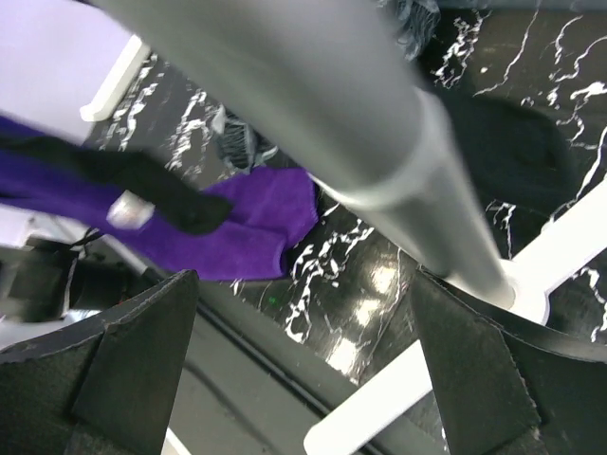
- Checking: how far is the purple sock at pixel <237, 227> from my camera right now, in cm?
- 38.8 centimeters.
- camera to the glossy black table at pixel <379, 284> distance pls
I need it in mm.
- 323 millimeters.
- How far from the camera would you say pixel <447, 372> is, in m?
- 0.112 meters.
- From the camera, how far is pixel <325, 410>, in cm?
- 32.2 centimeters.
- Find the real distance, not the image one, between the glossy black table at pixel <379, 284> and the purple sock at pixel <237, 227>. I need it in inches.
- 6.2 inches.
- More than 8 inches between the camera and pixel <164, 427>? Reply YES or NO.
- NO.
